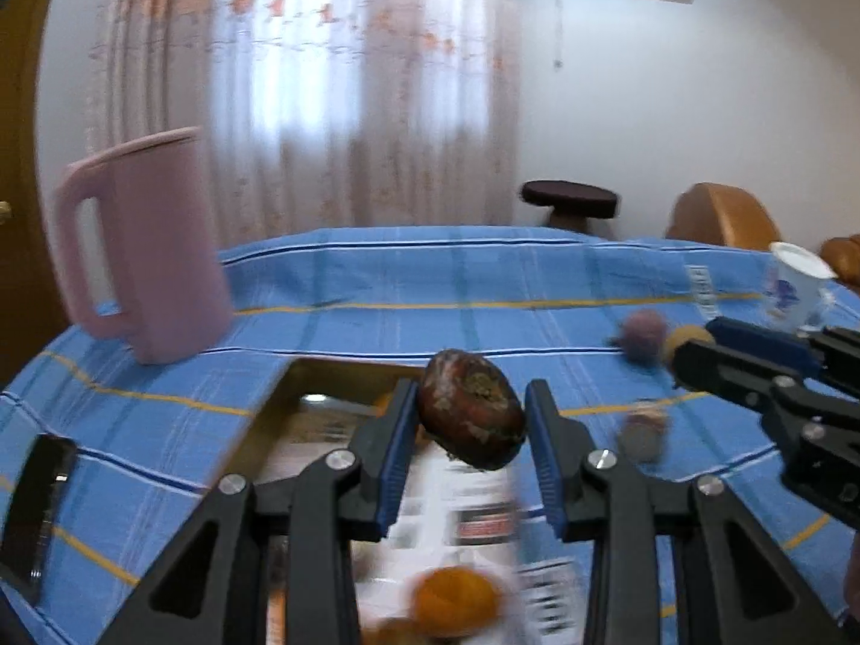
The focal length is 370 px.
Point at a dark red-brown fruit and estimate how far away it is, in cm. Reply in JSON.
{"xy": [470, 408], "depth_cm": 10.6}
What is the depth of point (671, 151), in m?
2.089
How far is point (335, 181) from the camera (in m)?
1.201
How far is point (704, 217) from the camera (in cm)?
134.8
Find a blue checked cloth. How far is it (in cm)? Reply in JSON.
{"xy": [537, 299], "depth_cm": 39.3}
